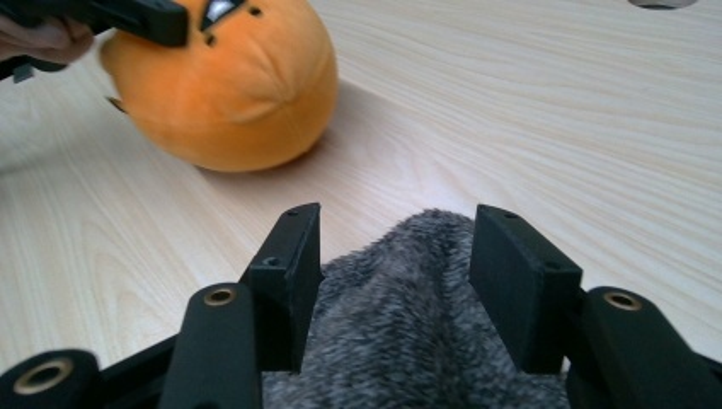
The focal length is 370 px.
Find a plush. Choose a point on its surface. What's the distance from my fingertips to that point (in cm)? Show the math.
Where the fingertips would meet: at (389, 226), depth ≈ 11.2 cm
Plush: at (227, 97), depth ≈ 19.0 cm
Forward = object depth - fingertip depth = 19.0 - 11.2 = 7.8 cm
Right of the fingertips ≈ -7.8 cm
Down from the fingertips ≈ -6.1 cm
Straight-line distance = √(forward² + right² + down²) = √(7.8² + (-7.8)² + (-6.1)²) = 12.6 cm
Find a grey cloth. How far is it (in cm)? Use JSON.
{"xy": [404, 346], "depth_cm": 11.7}
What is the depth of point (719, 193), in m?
0.183
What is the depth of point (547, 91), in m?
0.255
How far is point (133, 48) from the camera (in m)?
0.196
